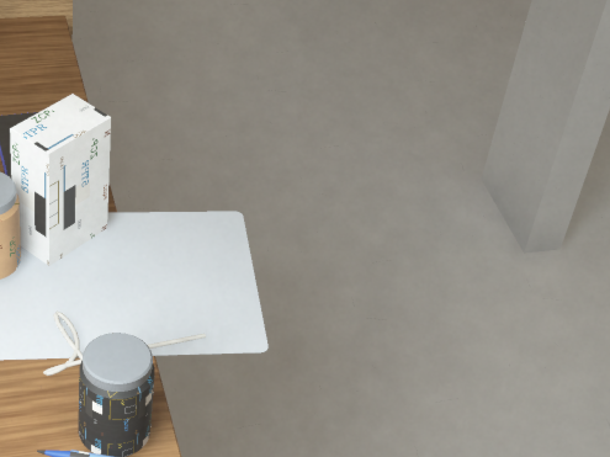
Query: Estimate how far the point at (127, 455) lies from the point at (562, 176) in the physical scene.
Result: Around 1.59 m.
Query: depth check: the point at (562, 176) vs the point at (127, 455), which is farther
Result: That would be the point at (562, 176).
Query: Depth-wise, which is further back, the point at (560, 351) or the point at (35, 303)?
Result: The point at (560, 351), by depth.
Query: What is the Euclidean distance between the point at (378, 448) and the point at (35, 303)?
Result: My estimate is 1.06 m.
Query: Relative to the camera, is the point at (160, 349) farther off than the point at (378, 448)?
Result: No
